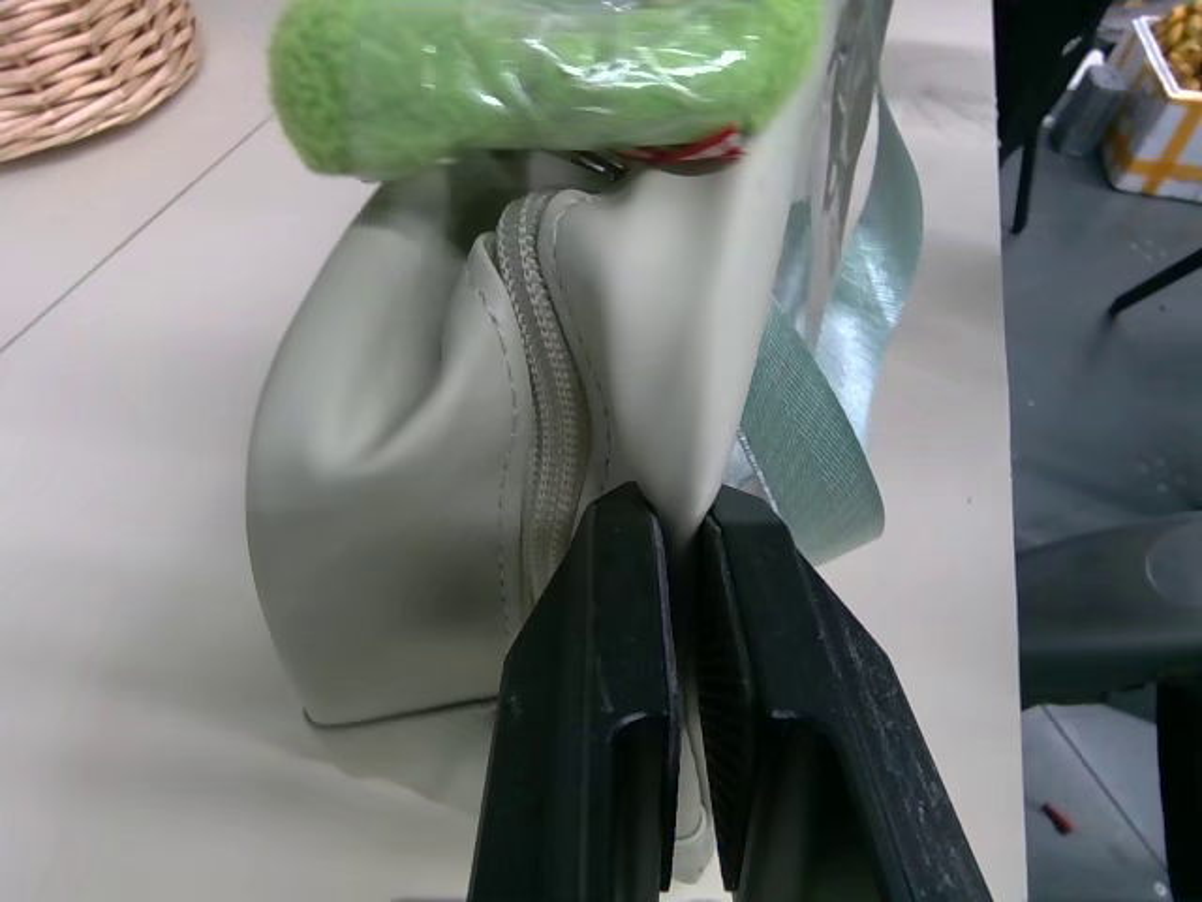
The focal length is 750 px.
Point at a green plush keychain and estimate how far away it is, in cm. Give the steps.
Pixel: (385, 85)
Edge pixels: (273, 89), (793, 89)
Span in the image = 793 - 273 = 520 px
Real span ≈ 6.5 cm
Distance from the camera = focal length * real span / span in the image = 750 * 6.5 / 520 = 9.4 cm
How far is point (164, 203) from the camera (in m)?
0.361
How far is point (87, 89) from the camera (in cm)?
35.2
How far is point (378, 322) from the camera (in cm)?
10.7
